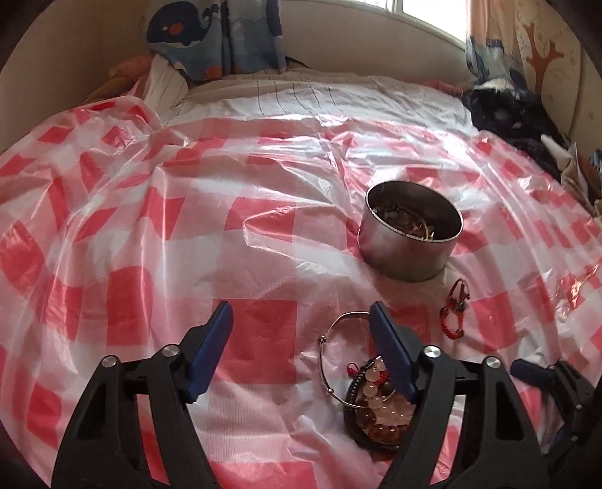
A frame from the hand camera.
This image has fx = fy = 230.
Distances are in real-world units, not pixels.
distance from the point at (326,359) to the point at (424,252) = 11 centimetres.
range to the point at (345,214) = 23 centimetres.
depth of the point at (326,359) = 13 centimetres.
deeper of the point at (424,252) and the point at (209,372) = The point at (424,252).
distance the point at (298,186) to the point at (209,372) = 20 centimetres.
